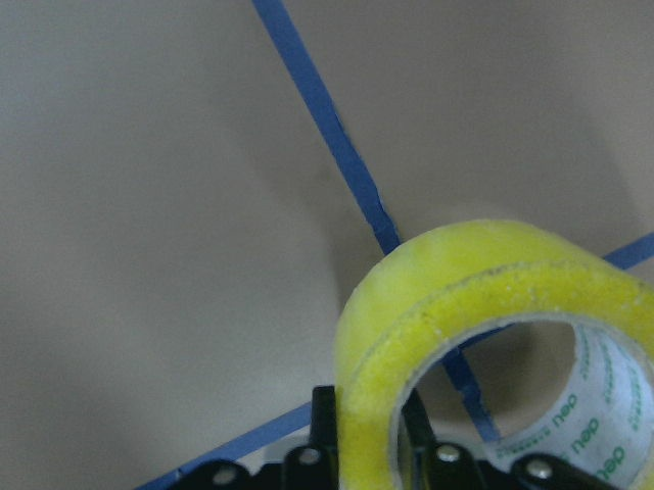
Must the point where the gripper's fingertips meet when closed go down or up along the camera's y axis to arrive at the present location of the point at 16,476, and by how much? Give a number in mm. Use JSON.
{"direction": "down", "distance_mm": 49}

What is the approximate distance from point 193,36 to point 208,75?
0.015 m

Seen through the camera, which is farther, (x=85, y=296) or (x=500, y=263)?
(x=85, y=296)

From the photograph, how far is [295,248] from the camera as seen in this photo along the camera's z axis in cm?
19.5

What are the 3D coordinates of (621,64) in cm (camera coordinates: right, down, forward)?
(11.2, -7.0, 18.1)

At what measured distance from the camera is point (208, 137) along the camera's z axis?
18.6 centimetres

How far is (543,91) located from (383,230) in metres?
0.081

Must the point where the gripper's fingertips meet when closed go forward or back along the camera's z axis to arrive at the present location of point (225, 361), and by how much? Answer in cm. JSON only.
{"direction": "forward", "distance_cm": 4.6}

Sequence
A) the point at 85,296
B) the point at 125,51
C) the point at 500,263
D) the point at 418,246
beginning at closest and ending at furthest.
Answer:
the point at 500,263 < the point at 418,246 < the point at 125,51 < the point at 85,296

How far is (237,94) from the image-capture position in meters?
0.182

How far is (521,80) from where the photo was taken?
18.2 centimetres

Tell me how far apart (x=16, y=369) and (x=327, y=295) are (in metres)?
0.140

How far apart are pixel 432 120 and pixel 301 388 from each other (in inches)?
4.95

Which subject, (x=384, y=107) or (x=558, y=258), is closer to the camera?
(x=558, y=258)

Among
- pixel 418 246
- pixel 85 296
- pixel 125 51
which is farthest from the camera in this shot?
pixel 85 296

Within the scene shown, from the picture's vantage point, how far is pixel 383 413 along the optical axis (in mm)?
132

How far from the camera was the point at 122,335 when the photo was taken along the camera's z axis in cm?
20.4

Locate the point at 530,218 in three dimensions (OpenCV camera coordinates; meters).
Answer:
(0.083, -0.011, 0.194)

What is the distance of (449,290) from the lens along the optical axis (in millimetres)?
121

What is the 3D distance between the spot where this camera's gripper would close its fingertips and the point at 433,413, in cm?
6.5

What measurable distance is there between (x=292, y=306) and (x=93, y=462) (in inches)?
4.73

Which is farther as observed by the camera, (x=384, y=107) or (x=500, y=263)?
(x=384, y=107)

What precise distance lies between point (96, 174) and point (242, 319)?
83mm

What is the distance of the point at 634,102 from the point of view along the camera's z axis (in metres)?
0.184

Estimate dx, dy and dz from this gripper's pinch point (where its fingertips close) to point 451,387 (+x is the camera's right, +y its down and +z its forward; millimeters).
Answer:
(42, 4, 49)

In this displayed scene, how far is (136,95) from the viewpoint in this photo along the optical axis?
182 mm

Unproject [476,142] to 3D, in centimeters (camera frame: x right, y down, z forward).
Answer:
(5.8, -4.1, 18.7)
